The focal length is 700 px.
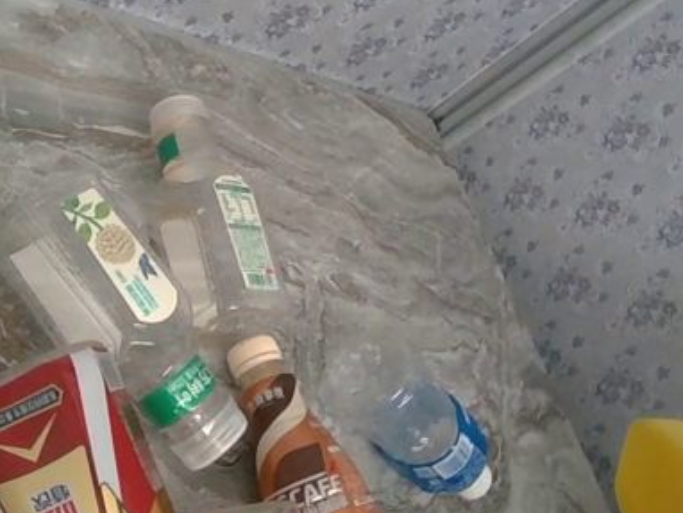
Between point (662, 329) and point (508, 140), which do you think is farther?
point (508, 140)

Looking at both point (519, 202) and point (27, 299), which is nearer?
point (27, 299)

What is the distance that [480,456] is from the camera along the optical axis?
0.49 m

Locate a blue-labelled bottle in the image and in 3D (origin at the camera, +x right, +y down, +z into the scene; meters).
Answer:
(435,437), at (0.059, 0.116, 0.475)

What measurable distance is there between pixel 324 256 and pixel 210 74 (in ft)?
0.59

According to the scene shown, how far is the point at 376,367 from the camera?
549mm

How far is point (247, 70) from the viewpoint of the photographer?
0.61 meters

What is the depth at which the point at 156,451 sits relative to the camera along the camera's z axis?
14.92 inches

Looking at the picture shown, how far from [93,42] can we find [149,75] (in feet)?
0.16

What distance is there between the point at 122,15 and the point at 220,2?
89mm

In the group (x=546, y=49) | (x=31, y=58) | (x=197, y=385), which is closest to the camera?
(x=197, y=385)

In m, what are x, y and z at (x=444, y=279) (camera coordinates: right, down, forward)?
(0.095, 0.021, 0.683)

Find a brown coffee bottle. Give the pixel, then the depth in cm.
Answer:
(310, 481), 38.3 cm

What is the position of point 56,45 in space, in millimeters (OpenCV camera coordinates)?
(-197, -145, 457)

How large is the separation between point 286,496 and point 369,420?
14.3cm

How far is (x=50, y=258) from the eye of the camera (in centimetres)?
32.8

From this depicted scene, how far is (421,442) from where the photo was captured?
0.48 metres

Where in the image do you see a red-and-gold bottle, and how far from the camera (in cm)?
(68, 499), 26.9 cm

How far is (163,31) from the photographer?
0.56 m

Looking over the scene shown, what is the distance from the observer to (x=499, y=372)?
2.210 ft
